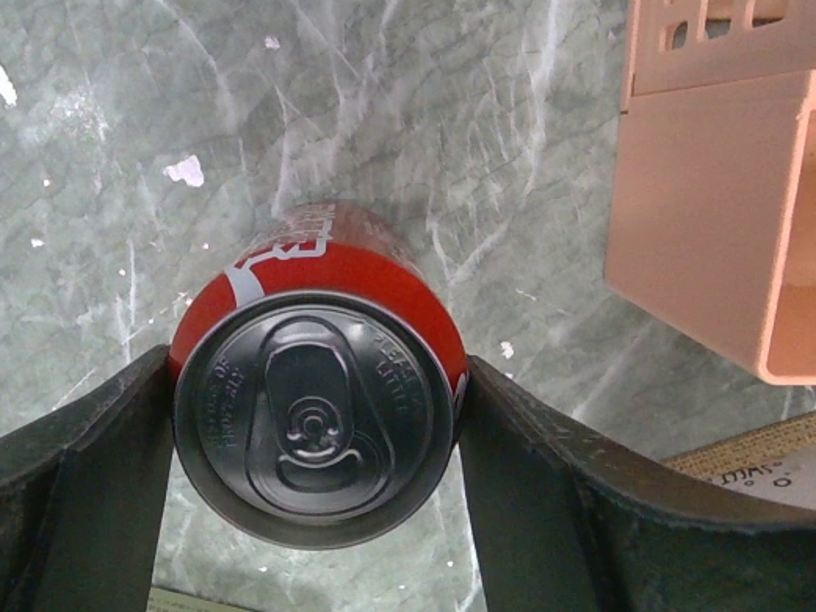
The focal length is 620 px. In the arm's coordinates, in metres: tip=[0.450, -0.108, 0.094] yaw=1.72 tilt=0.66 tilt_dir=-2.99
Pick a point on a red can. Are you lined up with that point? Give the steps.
Red can: at (317, 396)
Where the gripper would land, going straight down: (332, 367)
Gap right in the image ≈ -0.002 m
Gap up in the image ≈ 0.005 m (as if seen from straight overhead; perspective puts the point's pixel below the landing spot)
Image right, in the arm's axes = (cos(yaw), sin(yaw)) = (cos(1.72), sin(1.72)) = (-0.149, 0.989)
Image up, in the arm's axes = (-sin(yaw), cos(yaw)) = (-0.989, -0.149)
Move = gap right × image right + gap up × image up = -0.002 × (-0.149, 0.989) + 0.005 × (-0.989, -0.149) = (-0.005, -0.003) m
Goal = tip + move = (0.450, -0.108) + (-0.005, -0.003) = (0.445, -0.111) m
Length of the move = √((-0.005)² + (-0.003)²) = 0.006 m
Lined up (within 0.02 m)? 0.006 < 0.02, so yes
